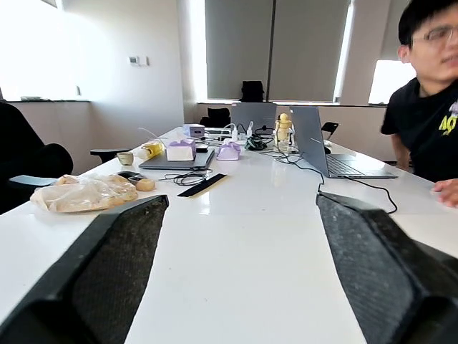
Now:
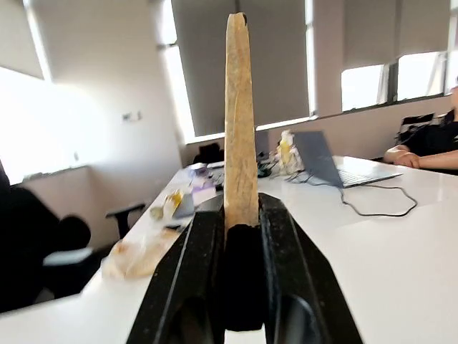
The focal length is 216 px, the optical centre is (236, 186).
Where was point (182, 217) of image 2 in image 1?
[150, 169]
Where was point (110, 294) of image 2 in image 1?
[29, 223]
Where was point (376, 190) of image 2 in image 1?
[360, 186]
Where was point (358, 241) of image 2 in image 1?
[308, 231]
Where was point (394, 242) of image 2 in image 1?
hidden
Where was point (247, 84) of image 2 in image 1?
moved
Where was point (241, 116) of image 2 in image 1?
moved
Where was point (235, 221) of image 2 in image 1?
moved
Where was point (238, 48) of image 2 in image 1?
moved
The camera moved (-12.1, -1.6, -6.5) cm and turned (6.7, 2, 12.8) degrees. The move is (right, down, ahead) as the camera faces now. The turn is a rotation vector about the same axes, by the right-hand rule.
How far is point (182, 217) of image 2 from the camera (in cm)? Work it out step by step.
In image 1: (150, 169)
Lens distortion: small
Without the rotation = (150, 169) rotated by (-6.7, -2, -12.8) degrees = (142, 215)
Parallax in x = 142 - 182 = -40 px
Pixels from centre = 142 - 236 = -94 px
Depth = (focal length * move right - pixels from centre * move ahead) / parallax = (216 * (-12.1) - (-94) * (-6.5)) / (-40) = (-2613.6 - 611) / (-40) = -3224.6 / (-40) = 80.6 cm
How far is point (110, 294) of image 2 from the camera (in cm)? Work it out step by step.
In image 1: (29, 223)
Lens distortion: small
Without the rotation = (29, 223) rotated by (-6.7, -2, -12.8) degrees = (22, 301)
Parallax in x = 22 - 110 = -88 px
Pixels from centre = 22 - 236 = -214 px
Depth = (focal length * move right - pixels from centre * move ahead) / parallax = (216 * (-12.1) - (-214) * (-6.5)) / (-88) = (-2613.6 - 1391) / (-88) = -4004.6 / (-88) = 45.5 cm
